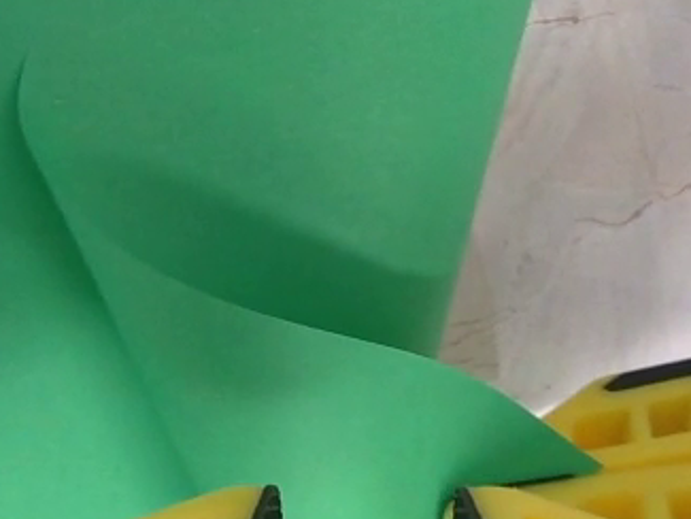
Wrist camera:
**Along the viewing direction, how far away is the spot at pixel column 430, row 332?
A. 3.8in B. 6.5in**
B

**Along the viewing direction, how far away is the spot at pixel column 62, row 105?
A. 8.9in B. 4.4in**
B

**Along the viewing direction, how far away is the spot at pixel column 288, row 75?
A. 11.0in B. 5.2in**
B

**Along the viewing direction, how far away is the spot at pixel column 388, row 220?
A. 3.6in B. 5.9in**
B

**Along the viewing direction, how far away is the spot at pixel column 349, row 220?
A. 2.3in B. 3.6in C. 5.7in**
C

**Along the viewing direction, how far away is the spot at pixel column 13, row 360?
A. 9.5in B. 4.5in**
B

